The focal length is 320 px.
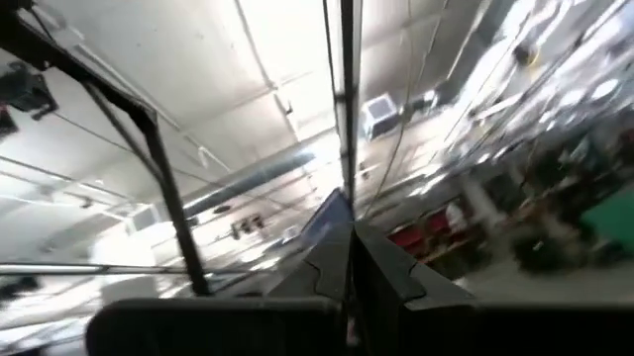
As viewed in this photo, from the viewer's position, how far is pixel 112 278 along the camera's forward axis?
11.654ft

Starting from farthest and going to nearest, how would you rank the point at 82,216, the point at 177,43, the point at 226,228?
the point at 226,228 → the point at 82,216 → the point at 177,43

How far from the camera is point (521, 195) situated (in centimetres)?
475.9

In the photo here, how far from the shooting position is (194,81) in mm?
2240

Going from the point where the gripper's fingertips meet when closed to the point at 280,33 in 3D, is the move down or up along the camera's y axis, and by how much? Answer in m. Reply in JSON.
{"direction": "up", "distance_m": 1.020}

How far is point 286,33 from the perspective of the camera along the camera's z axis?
2181 millimetres

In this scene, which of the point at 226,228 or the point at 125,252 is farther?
the point at 226,228

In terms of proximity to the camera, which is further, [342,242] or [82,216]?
[82,216]

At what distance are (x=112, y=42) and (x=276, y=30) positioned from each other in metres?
0.973

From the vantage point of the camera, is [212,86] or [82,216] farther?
[82,216]

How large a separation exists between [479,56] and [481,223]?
2.596 meters

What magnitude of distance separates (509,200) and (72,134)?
5.323 meters

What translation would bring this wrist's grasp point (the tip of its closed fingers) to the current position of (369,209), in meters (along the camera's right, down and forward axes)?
(0.844, 0.473, 5.286)

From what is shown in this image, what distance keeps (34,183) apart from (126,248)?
135.5 centimetres

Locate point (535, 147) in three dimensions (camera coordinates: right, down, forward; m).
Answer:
(3.358, -0.503, 4.914)

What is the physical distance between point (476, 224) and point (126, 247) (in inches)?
186.89

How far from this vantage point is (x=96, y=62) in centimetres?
181.9

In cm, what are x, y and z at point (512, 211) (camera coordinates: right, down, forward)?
(288.9, 46.4, 473.4)

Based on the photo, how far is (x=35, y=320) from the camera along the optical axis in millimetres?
3523

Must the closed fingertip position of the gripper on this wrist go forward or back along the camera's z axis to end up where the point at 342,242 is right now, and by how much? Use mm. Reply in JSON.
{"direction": "back", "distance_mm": 24}

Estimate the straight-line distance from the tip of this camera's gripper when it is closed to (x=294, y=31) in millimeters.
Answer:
2335

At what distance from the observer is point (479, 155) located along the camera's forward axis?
5.194 meters

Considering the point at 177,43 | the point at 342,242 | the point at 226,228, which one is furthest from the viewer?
the point at 226,228

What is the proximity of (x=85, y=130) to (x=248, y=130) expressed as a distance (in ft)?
4.069

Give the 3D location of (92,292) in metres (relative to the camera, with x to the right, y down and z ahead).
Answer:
(-2.578, 1.276, 3.585)

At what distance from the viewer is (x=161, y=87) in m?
2.173

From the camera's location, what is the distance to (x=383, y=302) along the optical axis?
0.225 ft
